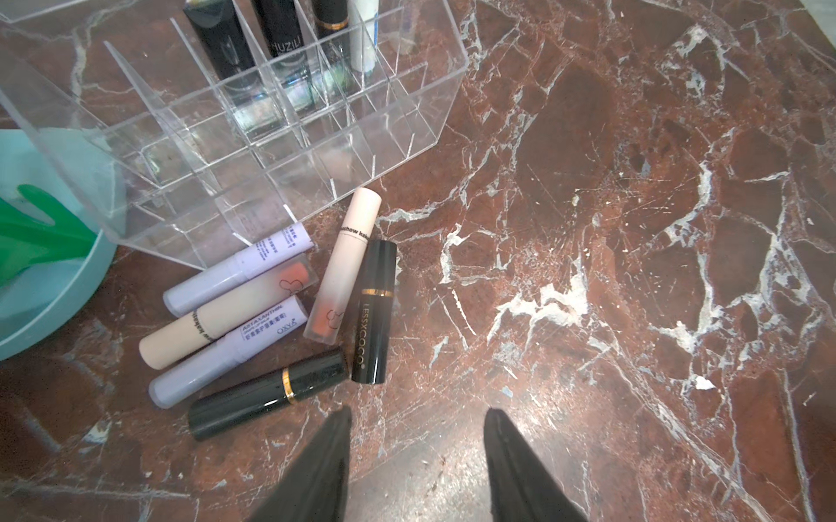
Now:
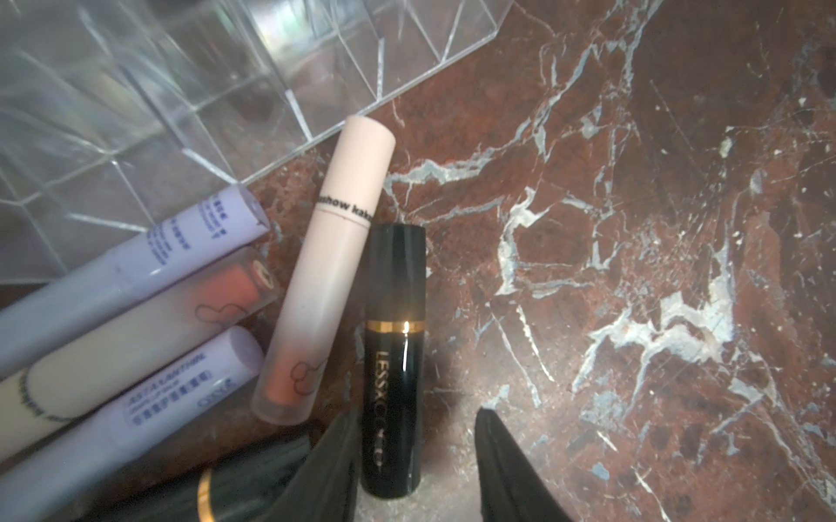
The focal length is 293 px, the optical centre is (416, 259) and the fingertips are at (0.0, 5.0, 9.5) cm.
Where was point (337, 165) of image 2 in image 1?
[351, 211]
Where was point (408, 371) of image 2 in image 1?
[386, 316]
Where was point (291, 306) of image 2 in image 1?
[326, 282]
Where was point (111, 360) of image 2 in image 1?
[236, 307]
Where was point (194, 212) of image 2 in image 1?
[280, 234]
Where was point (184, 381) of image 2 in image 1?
[272, 318]
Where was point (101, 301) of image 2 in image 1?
[232, 278]
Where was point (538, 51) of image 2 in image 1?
[461, 150]
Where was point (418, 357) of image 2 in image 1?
[388, 310]
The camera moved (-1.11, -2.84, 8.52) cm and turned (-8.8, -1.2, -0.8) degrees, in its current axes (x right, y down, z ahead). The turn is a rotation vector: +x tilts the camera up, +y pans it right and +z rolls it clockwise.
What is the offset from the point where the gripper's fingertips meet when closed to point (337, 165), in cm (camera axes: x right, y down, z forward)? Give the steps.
Same point in image 1: (351, 211)
Lens distortion: small
Corrected for the turn = (351, 211) rotated by (8.8, 1.2, 0.8) degrees = (356, 163)
Disparity in x = 356 - 337 = 19 px
Pixels from centre = 356 - 416 = -60 px
Depth = (focal length × move right - pixels from centre × move ahead) / disparity = (293 × (-1.11) - (-60) × 8.52) / 19 = (-325.23 - (-511.2)) / 19 = 185.97 / 19 = 9.8 cm
Right of the camera ≈ -2.6 cm
Down from the camera ≈ -2.9 cm
Offset = (right, down, depth) - fingertips = (-2.6, -2.9, 9.8) - (0.0, 5.0, 9.5) = (-2.6, -7.9, 0.3) cm
Between the fingers? no
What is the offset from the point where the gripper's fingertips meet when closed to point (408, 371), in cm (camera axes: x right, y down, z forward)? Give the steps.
Same point in image 1: (386, 316)
Lens distortion: small
Corrected for the turn = (386, 316) rotated by (8.8, 1.2, 0.8) degrees = (392, 270)
Disparity in y = 270 - 371 = -101 px
Pixels from centre = 270 - 259 = 11 px
Depth = (focal length × move down - pixels from centre × move ahead) / disparity = (293 × (-2.84) - 11 × 8.52) / (-101) = (-832.12 - 93.72) / (-101) = -925.84 / (-101) = 9.2 cm
Right of the camera ≈ -0.2 cm
Down from the camera ≈ 3.3 cm
Offset = (right, down, depth) - fingertips = (-0.2, 3.3, 9.2) - (0.0, 5.0, 9.5) = (-0.2, -1.7, -0.3) cm
Between the fingers? maybe
